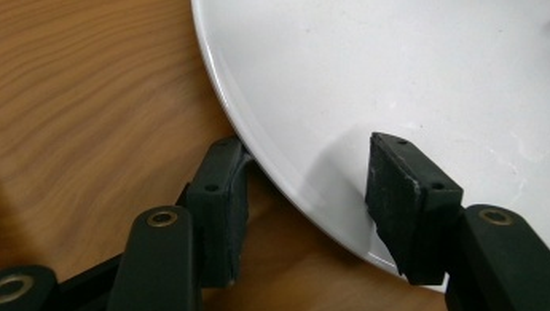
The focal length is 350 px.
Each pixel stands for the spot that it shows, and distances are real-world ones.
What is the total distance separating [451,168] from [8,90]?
0.15 m

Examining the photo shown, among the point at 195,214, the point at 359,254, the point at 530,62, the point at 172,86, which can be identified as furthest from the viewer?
the point at 530,62

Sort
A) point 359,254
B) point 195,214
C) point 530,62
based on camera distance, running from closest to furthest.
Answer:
1. point 195,214
2. point 359,254
3. point 530,62

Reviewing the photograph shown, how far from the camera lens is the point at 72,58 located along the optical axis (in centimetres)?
11.2

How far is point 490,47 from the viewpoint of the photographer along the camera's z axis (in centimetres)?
14.6

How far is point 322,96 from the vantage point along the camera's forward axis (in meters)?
0.11

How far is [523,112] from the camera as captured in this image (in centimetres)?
14.1

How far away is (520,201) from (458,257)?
3.07 inches

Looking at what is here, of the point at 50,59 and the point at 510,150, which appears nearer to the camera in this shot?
the point at 50,59

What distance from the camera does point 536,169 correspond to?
0.428 feet

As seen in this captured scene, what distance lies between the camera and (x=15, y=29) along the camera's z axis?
11.0 centimetres

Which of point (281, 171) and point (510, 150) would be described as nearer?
point (281, 171)

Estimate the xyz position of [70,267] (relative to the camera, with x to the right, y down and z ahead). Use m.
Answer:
(-0.056, 0.031, 0.095)

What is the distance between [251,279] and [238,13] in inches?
3.17

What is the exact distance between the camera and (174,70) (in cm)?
11.9

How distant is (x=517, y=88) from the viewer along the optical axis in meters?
0.14

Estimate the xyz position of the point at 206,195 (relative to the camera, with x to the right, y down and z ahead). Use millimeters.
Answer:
(-14, 8, 73)

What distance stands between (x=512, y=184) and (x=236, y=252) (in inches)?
4.25

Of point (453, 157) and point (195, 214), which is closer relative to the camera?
point (195, 214)

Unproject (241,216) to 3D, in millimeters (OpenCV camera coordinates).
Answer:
(-9, 16, 89)

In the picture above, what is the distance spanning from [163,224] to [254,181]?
4.8 centimetres

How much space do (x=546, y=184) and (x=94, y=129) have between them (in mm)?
161

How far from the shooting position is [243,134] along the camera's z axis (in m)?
0.10
